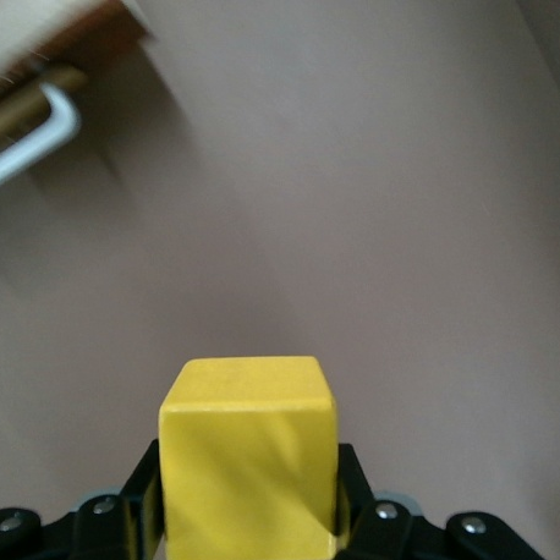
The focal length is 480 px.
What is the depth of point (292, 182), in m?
0.500
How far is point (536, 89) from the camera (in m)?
0.483
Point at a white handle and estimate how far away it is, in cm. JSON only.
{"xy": [62, 122], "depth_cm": 35.2}
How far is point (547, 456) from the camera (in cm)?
54.2
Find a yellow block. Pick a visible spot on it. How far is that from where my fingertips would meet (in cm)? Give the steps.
Where the fingertips would meet: pixel (256, 467), depth ≈ 16.4 cm
Yellow block: pixel (248, 424), depth ≈ 13.2 cm
Forward = object depth - fingertip depth = 13.2 - 16.4 = -3.2 cm
Right of the fingertips ≈ 0.0 cm
Down from the fingertips ≈ -2.4 cm
Straight-line distance = √(forward² + right² + down²) = √((-3.2)² + 0.0² + (-2.4)²) = 4.0 cm
